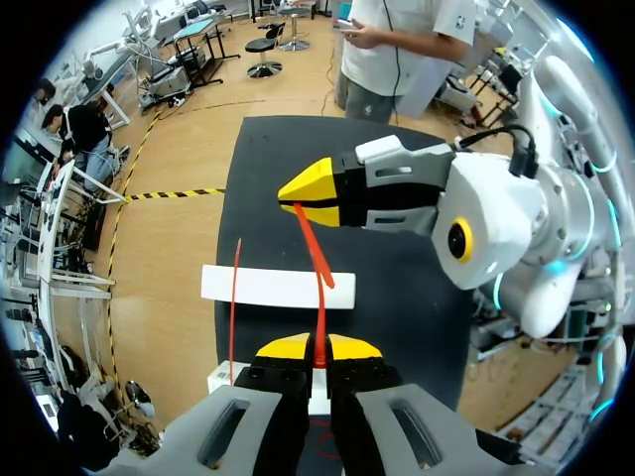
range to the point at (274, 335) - 1.4ft
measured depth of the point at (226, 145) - 4.5ft
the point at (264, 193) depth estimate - 1.6ft
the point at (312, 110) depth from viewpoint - 4.8ft
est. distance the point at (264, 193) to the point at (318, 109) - 4.6ft
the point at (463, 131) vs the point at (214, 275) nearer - The point at (214, 275)
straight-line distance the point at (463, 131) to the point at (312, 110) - 5.4ft
